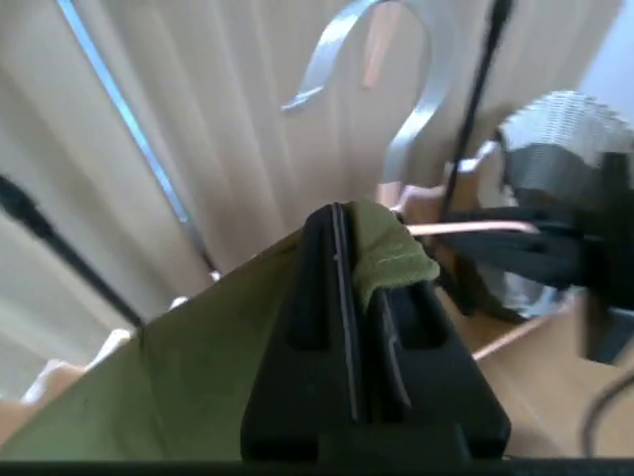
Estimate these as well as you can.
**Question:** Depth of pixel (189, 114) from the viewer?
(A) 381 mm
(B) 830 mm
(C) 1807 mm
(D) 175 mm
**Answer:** (B)

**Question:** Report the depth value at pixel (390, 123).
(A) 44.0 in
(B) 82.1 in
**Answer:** (A)

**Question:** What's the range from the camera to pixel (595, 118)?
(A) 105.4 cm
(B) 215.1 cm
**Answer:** (A)

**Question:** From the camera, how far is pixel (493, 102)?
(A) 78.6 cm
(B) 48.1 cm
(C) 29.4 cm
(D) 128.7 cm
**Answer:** (D)

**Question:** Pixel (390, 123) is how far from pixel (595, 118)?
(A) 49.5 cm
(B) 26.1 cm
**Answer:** (A)

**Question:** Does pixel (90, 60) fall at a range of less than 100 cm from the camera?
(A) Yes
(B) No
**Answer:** (A)

